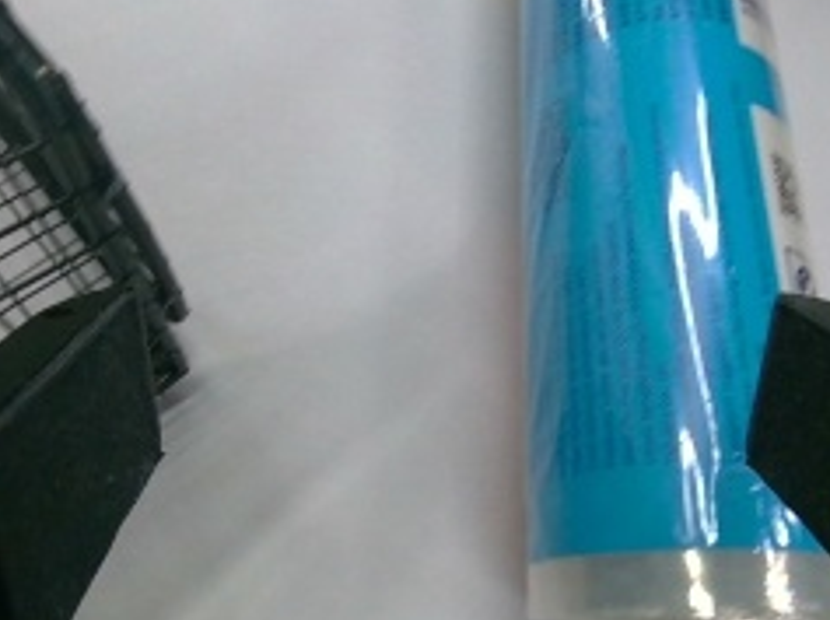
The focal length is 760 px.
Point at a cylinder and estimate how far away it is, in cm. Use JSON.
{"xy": [667, 250], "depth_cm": 14.3}
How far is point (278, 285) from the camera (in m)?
0.19
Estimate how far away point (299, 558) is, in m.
0.17
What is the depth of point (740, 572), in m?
0.12
